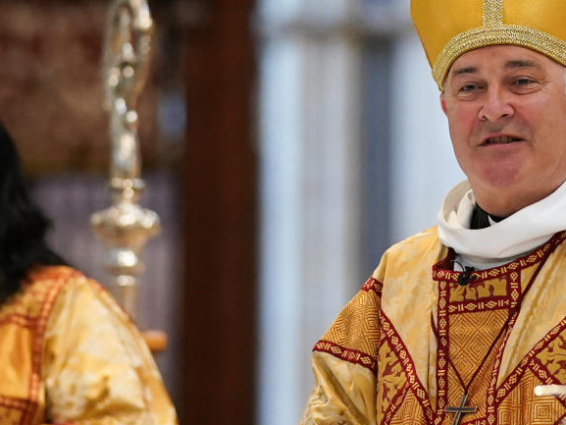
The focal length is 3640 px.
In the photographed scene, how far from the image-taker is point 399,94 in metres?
24.0

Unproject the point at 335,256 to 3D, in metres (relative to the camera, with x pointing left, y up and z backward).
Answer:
(-0.34, -0.28, -23.26)

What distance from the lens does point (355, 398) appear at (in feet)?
22.6

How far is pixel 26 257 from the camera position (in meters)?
9.01

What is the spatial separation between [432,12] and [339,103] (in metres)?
16.8

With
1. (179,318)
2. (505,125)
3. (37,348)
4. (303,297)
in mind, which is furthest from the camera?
(303,297)

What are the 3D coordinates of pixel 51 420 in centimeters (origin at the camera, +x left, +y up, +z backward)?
(56, -50, -876)

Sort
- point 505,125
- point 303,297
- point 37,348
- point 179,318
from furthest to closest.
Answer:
point 303,297
point 179,318
point 37,348
point 505,125

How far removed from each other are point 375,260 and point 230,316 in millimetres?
5123

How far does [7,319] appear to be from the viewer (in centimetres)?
876

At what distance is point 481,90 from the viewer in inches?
263

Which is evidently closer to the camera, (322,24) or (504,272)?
(504,272)

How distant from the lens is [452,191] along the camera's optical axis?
7.08 metres

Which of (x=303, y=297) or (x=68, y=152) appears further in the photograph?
(x=303, y=297)

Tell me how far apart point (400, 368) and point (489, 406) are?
35 centimetres

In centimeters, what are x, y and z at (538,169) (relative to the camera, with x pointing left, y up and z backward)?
(-46, 8, -657)

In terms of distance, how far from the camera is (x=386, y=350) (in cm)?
687

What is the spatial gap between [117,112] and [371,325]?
110 inches

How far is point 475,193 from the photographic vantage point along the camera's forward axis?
6.75 meters

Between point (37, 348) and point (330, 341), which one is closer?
point (330, 341)

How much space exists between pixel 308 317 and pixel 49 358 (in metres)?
14.3

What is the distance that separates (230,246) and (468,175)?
1223cm

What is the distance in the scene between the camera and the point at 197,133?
1899cm
